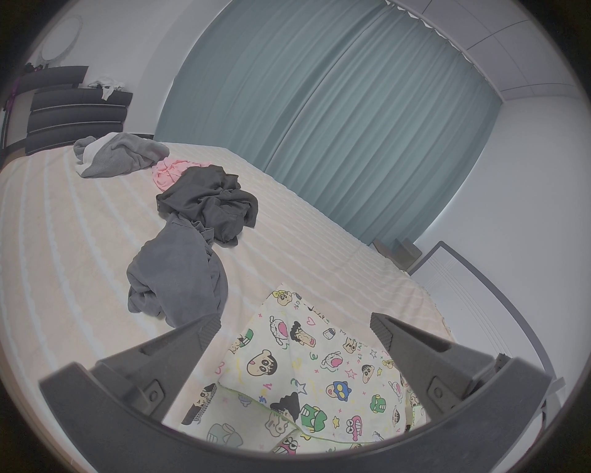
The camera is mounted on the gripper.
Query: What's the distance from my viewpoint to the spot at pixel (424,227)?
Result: 1371 millimeters
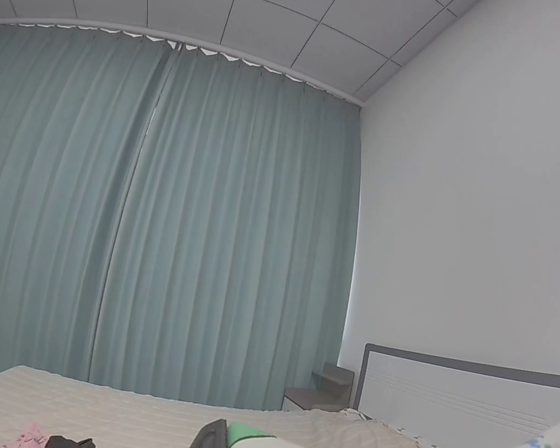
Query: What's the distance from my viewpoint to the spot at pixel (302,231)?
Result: 2036 millimeters
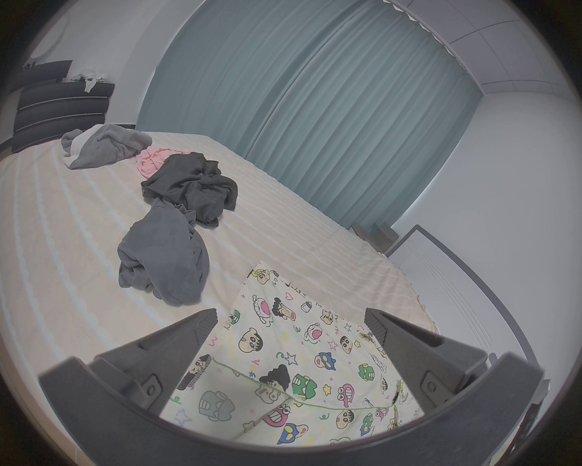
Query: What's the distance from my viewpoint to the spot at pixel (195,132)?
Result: 1347 millimeters
